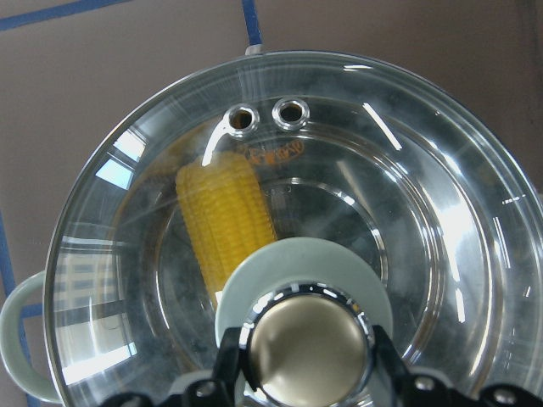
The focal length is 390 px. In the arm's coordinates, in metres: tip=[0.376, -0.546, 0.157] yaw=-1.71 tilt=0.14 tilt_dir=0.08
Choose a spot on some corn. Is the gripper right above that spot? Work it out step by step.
Corn: pixel (219, 195)
Spot straight below the gripper: (303, 348)
Gap right in the image ≈ -0.045 m
Gap up in the image ≈ 0.066 m
Image right, in the arm's axes = (cos(yaw), sin(yaw)) = (cos(-1.71), sin(-1.71)) = (-0.139, -0.990)
Image up, in the arm's axes = (-sin(yaw), cos(yaw)) = (0.990, -0.139)
Move = gap right × image right + gap up × image up = -0.045 × (-0.139, -0.990) + 0.066 × (0.990, -0.139) = (0.072, 0.035) m
Target = tip + move = (0.376, -0.546) + (0.072, 0.035) = (0.448, -0.511) m
Length of the move = √(0.072² + 0.035²) = 0.080 m
Lined up (within 0.02 m)? 0.080 ≥ 0.02, so no
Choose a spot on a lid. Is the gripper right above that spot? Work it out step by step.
Lid: pixel (265, 148)
Spot straight below the gripper: (303, 348)
Gap right in the image ≈ -0.018 m
Gap up in the image ≈ 0.092 m
Image right, in the arm's axes = (cos(yaw), sin(yaw)) = (cos(-1.71), sin(-1.71)) = (-0.139, -0.990)
Image up, in the arm's axes = (-sin(yaw), cos(yaw)) = (0.990, -0.139)
Move = gap right × image right + gap up × image up = -0.018 × (-0.139, -0.990) + 0.092 × (0.990, -0.139) = (0.094, 0.005) m
Target = tip + move = (0.376, -0.546) + (0.094, 0.005) = (0.470, -0.541) m
Length of the move = √(0.094² + 0.005²) = 0.094 m
Lined up (within 0.02 m)? 0.094 ≥ 0.02, so no
